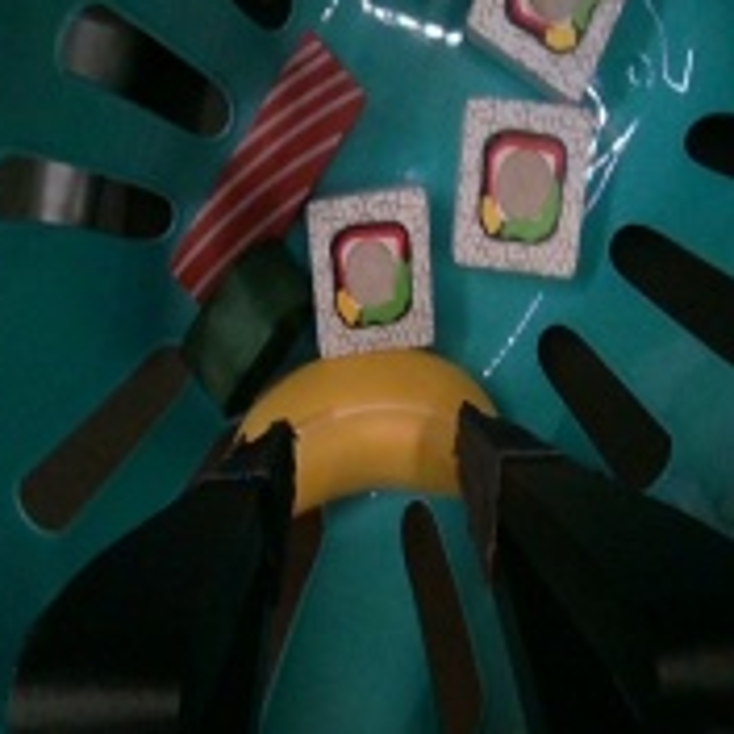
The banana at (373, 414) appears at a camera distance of 7.7 inches.
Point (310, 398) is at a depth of 7.9 inches.
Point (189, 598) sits 3.2 inches from the camera.
